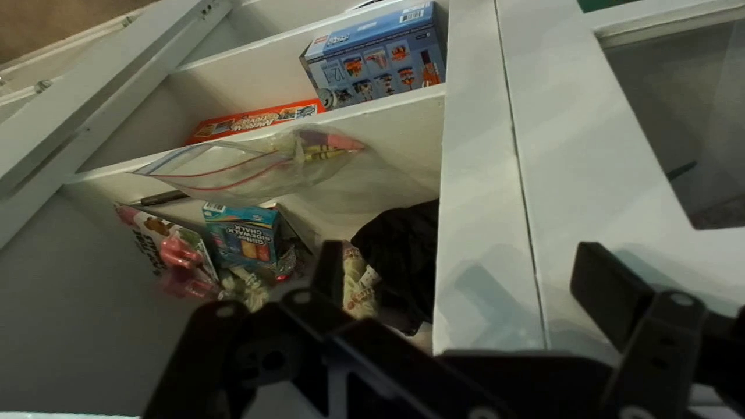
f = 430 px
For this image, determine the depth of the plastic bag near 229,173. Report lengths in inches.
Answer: 14.3 inches.
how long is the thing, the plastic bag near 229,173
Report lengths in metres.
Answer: 0.175 metres.
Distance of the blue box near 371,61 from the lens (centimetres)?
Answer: 61.2 centimetres.
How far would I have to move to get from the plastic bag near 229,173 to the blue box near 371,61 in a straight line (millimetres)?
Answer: 330 millimetres.
